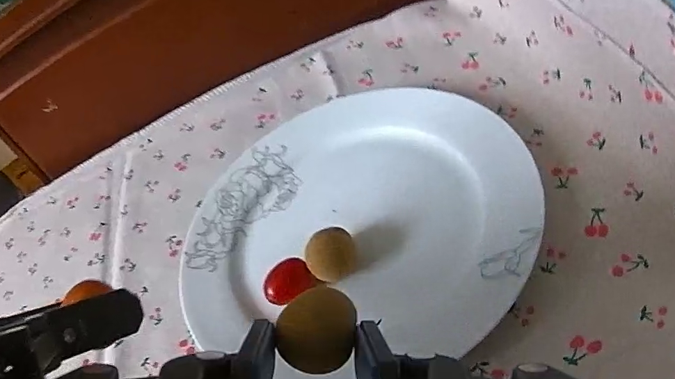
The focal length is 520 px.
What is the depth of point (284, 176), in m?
0.331
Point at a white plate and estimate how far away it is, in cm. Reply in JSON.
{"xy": [435, 187], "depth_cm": 27.8}
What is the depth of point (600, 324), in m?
0.195
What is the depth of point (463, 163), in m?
0.277
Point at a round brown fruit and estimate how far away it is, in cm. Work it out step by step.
Pixel: (316, 328)
Opposite edges: (310, 374), (320, 284)
Size in pixels = √((320 − 310)² + (374 − 284)²) = 91 px
Physical size ≈ 2.5 cm
Distance from the camera = focal length × physical size / size in pixels = 520 × 2.5 / 91 = 14.3 cm
